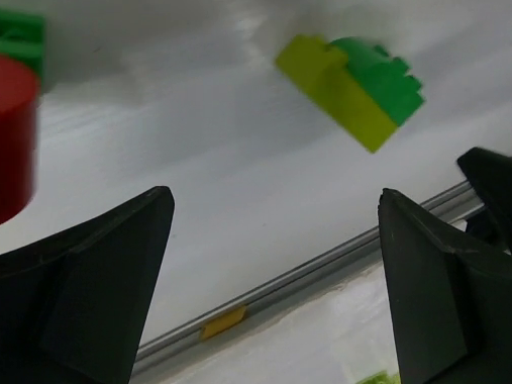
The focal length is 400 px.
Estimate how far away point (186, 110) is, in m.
0.18
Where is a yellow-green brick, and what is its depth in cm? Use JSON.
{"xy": [314, 64], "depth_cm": 17.2}
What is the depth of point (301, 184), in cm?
24.5
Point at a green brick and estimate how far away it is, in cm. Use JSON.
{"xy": [13, 33], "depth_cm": 12.6}
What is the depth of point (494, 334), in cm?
6.1
